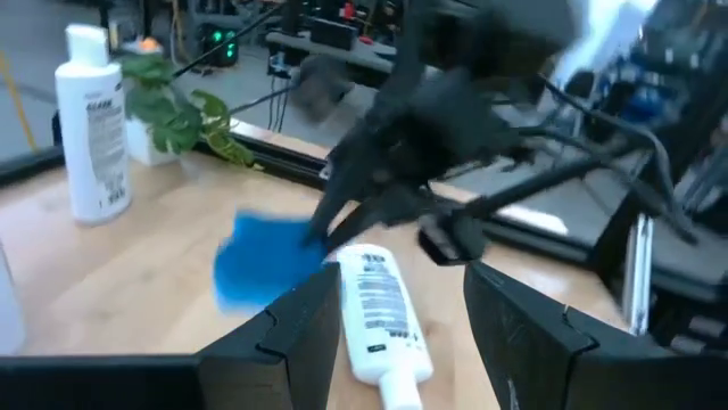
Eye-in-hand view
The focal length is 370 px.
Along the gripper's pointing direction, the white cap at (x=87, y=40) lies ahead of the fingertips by 9.5 inches.
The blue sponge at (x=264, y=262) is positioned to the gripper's left.
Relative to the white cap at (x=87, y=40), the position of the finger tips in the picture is lower.
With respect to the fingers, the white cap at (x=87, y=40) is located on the left.
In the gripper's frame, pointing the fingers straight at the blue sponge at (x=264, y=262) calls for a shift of 2.9 inches to the left and 2.1 inches down.
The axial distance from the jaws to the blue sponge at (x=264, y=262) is 4.1 inches.
